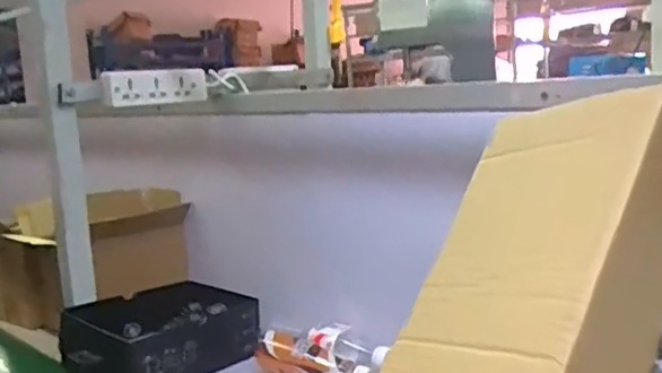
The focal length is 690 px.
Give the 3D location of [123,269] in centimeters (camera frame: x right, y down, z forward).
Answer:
(-32.8, 13.1, 109.6)

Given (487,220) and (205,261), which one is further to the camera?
(205,261)

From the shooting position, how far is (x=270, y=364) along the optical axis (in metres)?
0.952

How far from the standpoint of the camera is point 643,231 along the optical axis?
0.527 metres

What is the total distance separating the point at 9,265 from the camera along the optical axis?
1168 millimetres

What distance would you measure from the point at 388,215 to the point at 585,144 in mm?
683

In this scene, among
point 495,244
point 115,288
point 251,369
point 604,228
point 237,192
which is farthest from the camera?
point 237,192

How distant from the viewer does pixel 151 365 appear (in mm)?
899

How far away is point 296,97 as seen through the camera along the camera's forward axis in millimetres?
1152

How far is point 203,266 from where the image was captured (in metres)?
1.206

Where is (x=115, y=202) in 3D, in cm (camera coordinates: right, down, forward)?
(-37.2, 2.8, 119.8)

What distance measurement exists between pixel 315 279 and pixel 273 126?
27.0 centimetres

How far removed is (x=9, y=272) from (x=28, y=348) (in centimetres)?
13.2

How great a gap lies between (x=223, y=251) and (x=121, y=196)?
202 mm

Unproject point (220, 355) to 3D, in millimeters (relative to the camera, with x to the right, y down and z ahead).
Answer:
(-155, 237, 974)

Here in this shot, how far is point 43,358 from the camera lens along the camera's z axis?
44.74 inches

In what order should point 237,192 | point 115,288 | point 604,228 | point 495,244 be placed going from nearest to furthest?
1. point 604,228
2. point 495,244
3. point 115,288
4. point 237,192

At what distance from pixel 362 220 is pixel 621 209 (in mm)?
735

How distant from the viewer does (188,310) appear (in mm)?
1103

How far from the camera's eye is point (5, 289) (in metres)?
1.191

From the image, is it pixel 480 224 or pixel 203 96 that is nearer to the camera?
pixel 480 224

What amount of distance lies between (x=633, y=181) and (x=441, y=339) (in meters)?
0.188

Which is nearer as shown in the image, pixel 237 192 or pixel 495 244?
pixel 495 244
